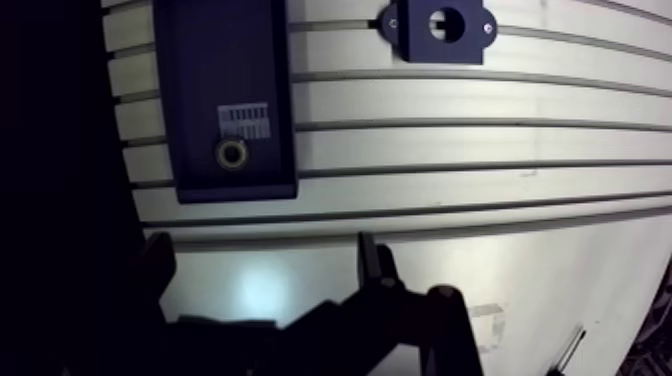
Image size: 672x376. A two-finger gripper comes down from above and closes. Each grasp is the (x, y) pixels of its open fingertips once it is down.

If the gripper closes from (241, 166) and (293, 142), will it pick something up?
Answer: No

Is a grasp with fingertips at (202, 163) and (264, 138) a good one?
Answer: Yes

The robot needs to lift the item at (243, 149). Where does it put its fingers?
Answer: [[200, 160], [267, 142]]

